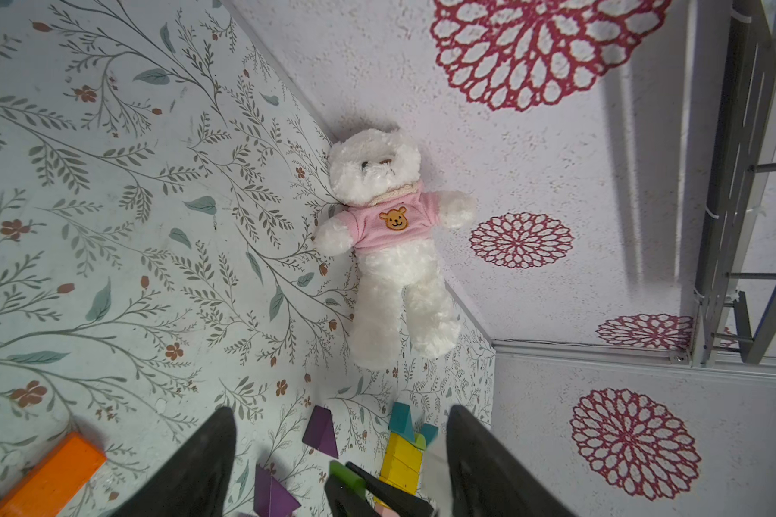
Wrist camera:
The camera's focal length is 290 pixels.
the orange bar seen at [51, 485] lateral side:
Left.
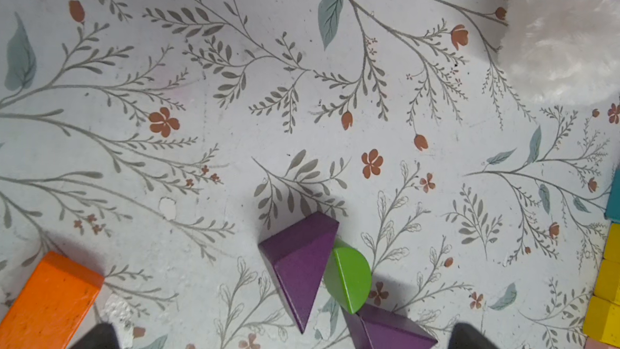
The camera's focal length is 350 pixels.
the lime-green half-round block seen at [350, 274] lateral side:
Right.
